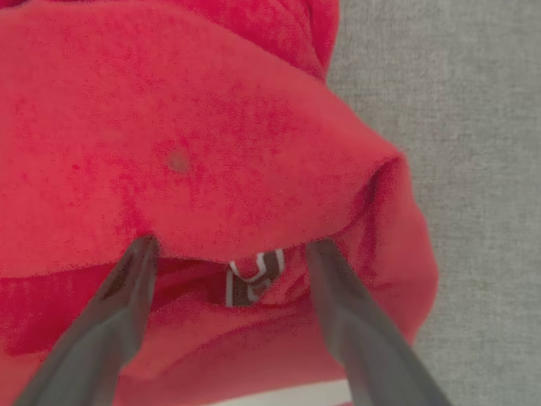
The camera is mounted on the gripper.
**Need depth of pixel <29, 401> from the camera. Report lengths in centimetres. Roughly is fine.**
about 6cm

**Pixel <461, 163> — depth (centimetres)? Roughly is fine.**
about 14cm

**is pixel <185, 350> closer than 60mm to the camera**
nope

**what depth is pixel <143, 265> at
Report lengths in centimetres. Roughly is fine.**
about 9cm

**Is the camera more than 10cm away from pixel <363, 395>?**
nope

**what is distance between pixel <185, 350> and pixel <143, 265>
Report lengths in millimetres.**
about 37mm

